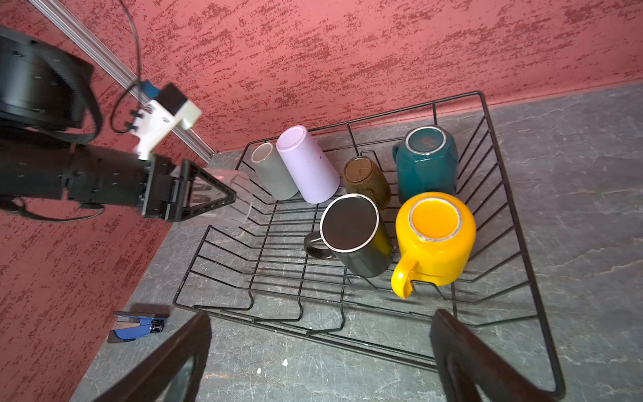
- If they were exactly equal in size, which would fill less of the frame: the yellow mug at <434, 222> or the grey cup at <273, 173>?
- the grey cup
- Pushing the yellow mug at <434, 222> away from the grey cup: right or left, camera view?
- right
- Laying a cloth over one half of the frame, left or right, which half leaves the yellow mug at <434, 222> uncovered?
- left
